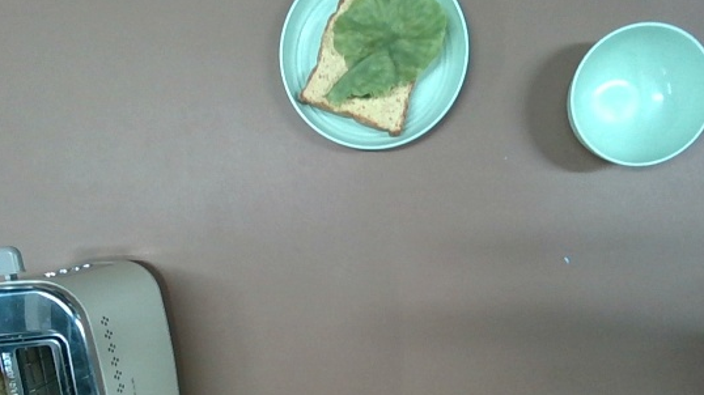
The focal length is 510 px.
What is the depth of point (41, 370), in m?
0.472
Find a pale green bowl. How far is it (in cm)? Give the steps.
Location: (643, 93)
Endpoints: (641, 22), (641, 165)
Span in pixels = 165 - 22 = 143 px
Physical span ≈ 13.6 cm
Distance from the camera = focal length × physical span / span in pixels = 510 × 13.6 / 143 = 48.5 cm
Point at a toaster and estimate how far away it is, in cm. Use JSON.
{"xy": [75, 336], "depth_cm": 44.0}
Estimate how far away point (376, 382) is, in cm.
60.7
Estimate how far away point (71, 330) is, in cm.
43.9
